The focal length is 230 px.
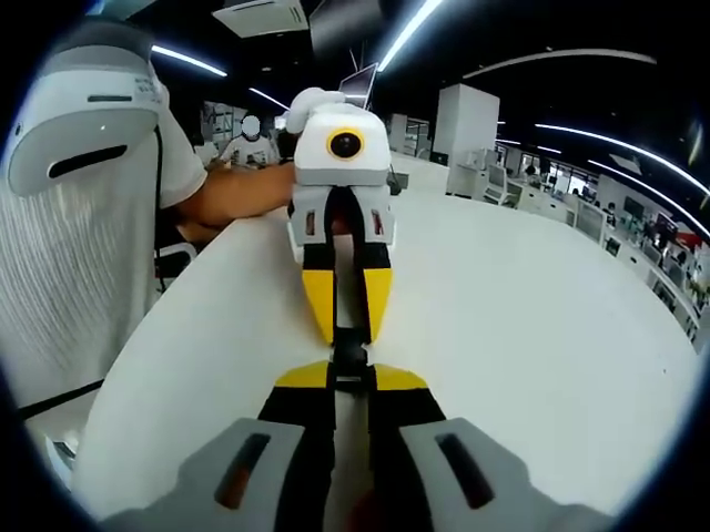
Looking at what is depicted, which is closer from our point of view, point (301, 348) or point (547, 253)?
point (301, 348)

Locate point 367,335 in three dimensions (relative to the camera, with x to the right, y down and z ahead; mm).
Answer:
(9, 48, 156)

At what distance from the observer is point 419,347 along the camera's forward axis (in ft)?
0.511

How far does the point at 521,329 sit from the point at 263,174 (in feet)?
1.249

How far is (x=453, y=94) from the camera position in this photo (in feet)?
12.101

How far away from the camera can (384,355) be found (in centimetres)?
14.9

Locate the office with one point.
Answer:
(555, 177)

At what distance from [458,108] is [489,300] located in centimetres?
512.7

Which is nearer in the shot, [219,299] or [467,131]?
[219,299]

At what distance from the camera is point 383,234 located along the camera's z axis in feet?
0.578

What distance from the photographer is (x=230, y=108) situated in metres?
3.873

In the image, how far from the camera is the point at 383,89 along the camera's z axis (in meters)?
4.558

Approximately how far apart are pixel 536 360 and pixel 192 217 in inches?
19.24

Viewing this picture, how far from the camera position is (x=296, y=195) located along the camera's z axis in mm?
172

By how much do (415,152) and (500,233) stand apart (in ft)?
18.933

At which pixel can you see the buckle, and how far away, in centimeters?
(348,355), 13.6 centimeters

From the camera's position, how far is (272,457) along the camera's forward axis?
4.5 centimetres

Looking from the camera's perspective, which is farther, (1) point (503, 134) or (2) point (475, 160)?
(1) point (503, 134)

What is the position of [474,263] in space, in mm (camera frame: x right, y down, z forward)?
(156, -4, 277)
